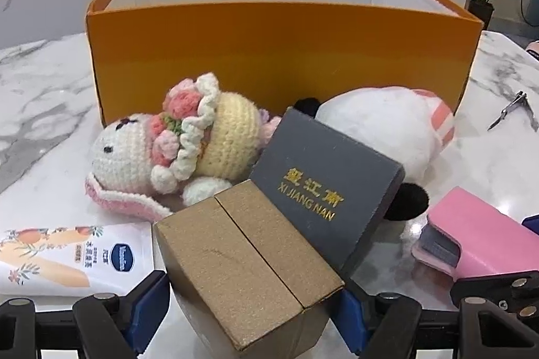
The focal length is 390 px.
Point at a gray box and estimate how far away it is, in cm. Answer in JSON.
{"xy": [326, 192], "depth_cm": 20.1}
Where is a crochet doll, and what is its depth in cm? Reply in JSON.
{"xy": [169, 145], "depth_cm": 21.1}
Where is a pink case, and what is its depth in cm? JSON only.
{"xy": [488, 239], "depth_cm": 18.6}
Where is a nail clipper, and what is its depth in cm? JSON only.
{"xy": [507, 110], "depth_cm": 37.2}
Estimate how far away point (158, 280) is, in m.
0.132
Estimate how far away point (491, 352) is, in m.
0.063
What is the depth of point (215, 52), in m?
0.249
